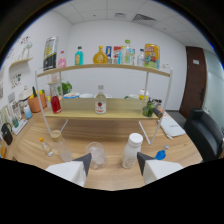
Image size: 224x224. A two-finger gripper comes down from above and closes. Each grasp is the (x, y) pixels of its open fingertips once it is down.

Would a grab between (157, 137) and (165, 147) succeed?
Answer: No

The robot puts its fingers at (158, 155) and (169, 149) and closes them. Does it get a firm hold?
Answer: Yes

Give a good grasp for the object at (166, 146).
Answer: [[159, 148], [167, 154]]

